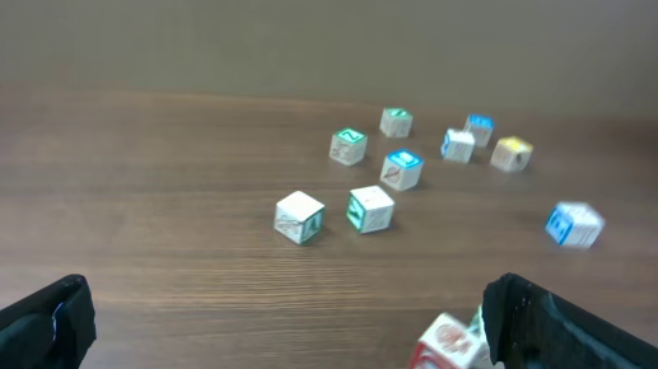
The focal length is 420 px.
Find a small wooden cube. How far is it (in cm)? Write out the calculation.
Pixel: (348, 149)
Endpoints: (345, 164), (351, 129)
Span in the image = sqrt((351 - 345)**2 + (164 - 129)**2) = 36 px
True span ~ 4.1 cm
Depth = focal length * true span / span in the image = 420 * 4.1 / 36 = 47.8 cm
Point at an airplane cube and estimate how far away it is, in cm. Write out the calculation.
Pixel: (404, 163)
Endpoints: (392, 187), (409, 153)
Span in the image = sqrt((409 - 392)**2 + (187 - 153)**2) = 38 px
True span ~ 4.1 cm
Depth = focal length * true span / span in the image = 420 * 4.1 / 38 = 45.3 cm
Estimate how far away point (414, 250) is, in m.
0.361
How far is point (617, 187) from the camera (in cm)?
49.8
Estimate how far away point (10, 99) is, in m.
0.530
